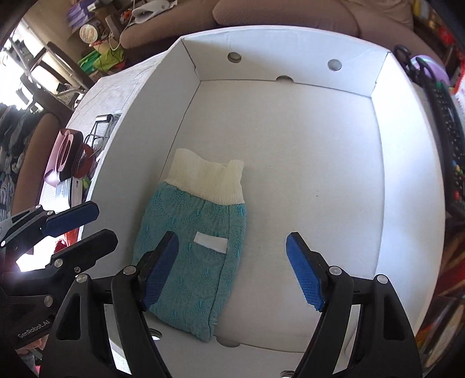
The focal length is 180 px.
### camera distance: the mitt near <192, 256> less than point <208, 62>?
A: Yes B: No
A

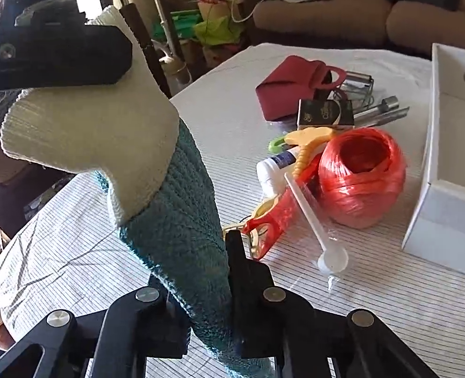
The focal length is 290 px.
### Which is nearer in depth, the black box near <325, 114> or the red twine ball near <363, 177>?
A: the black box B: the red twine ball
B

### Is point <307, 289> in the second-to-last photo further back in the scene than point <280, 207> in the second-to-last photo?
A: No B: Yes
A

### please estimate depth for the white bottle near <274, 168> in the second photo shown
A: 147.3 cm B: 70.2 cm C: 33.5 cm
C

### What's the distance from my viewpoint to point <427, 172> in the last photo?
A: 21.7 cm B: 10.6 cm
A

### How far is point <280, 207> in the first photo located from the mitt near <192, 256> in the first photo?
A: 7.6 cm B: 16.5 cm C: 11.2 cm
C

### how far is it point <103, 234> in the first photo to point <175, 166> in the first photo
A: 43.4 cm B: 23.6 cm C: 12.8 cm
C

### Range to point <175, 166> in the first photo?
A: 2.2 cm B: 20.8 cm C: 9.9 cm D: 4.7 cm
B

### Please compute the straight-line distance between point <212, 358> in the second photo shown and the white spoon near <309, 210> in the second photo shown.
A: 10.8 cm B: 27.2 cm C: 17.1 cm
C

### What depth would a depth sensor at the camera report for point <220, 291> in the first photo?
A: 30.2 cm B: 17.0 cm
B

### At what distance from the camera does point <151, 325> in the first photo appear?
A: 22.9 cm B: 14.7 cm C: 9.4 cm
B

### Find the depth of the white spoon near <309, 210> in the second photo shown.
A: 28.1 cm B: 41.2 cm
A

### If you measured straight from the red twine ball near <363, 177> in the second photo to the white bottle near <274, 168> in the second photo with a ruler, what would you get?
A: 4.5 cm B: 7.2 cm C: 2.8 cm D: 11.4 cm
D

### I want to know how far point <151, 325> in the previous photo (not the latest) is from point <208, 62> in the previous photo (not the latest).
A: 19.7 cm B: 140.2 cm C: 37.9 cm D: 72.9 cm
C

